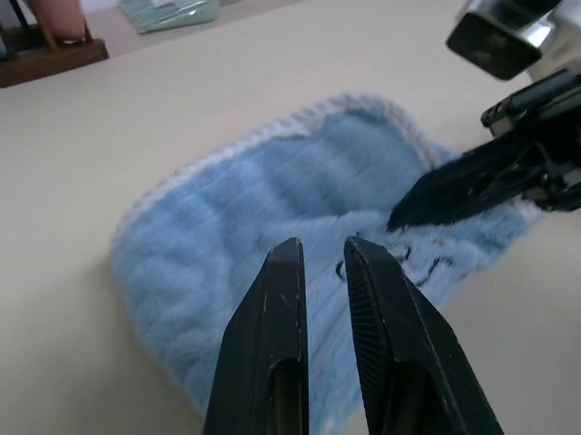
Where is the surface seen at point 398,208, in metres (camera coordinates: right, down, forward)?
(0.053, -0.006, 0.176)

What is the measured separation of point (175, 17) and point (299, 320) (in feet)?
1.73

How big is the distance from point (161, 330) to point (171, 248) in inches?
1.45

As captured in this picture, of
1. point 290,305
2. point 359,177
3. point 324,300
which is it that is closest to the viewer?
point 290,305

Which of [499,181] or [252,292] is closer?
[252,292]

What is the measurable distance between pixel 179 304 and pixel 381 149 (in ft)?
0.41

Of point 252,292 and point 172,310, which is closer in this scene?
point 252,292

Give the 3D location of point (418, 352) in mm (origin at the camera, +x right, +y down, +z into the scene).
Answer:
(21, 22, 60)

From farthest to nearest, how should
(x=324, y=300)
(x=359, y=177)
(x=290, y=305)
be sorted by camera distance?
(x=359, y=177) > (x=324, y=300) > (x=290, y=305)

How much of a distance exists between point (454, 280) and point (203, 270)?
11.3 centimetres

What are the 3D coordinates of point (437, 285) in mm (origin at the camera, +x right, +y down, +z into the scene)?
(65, 29, 159)

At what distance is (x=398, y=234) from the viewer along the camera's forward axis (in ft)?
0.57

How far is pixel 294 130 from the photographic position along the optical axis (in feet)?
0.63

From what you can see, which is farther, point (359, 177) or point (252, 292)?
point (359, 177)

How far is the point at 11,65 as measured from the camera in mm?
350

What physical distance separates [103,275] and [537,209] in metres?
0.22

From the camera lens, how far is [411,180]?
0.18 metres

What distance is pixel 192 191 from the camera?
172 mm

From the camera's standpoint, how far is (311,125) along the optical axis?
193 millimetres

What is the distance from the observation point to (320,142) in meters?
0.19

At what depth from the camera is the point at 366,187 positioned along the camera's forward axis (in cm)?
18.4

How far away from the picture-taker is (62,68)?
0.38 m
